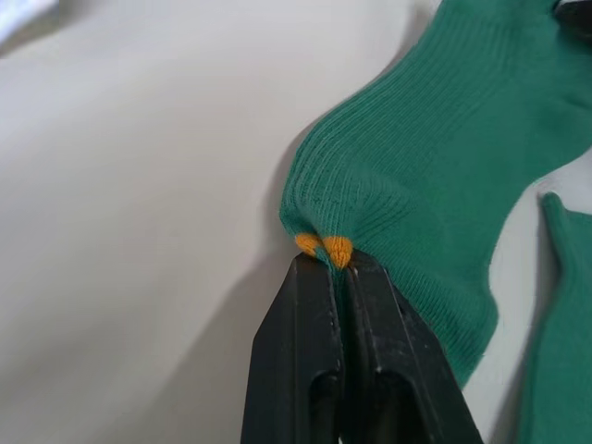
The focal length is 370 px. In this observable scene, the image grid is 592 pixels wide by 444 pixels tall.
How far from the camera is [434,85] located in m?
0.137

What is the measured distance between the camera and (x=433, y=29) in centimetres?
14.6

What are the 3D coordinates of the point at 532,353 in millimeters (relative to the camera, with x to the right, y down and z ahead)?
(83, 47, 126)

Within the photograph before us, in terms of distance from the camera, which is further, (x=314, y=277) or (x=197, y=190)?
(x=197, y=190)

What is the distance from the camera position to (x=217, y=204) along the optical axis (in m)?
0.102

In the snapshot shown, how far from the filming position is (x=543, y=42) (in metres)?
0.162

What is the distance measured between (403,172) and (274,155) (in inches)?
1.65

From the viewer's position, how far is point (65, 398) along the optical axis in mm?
75

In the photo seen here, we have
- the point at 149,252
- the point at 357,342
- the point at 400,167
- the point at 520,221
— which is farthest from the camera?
the point at 520,221

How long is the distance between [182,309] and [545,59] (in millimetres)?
184

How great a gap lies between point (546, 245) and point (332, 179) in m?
0.114

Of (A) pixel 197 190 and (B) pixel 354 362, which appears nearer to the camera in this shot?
(B) pixel 354 362

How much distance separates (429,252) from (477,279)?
2.2 centimetres

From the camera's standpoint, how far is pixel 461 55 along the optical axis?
146mm

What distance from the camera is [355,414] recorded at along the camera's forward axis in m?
0.062

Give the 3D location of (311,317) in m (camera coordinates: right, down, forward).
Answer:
(0.003, 0.017, 0.065)

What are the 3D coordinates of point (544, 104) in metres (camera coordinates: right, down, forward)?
(0.109, -0.051, 0.158)

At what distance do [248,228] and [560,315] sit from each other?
121 mm

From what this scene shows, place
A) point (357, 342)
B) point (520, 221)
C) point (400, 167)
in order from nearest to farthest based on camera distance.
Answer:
point (357, 342)
point (400, 167)
point (520, 221)

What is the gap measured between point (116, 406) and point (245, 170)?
6.7 cm

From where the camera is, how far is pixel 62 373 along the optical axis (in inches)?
3.03

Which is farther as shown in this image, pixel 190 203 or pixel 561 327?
pixel 561 327

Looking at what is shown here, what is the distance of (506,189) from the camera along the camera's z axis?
0.469 ft
